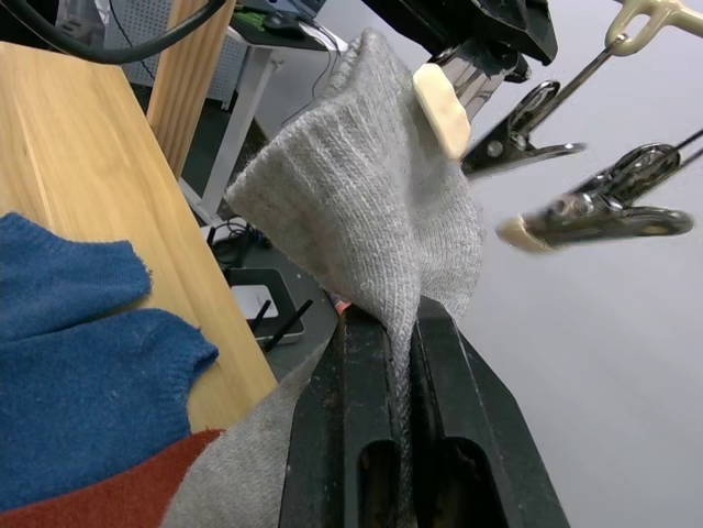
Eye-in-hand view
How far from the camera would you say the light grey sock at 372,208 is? 7.7 cm
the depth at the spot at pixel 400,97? 10.5 cm
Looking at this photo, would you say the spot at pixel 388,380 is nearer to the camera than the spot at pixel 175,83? yes
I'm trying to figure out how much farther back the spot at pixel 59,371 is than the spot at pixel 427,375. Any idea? 13.5 cm
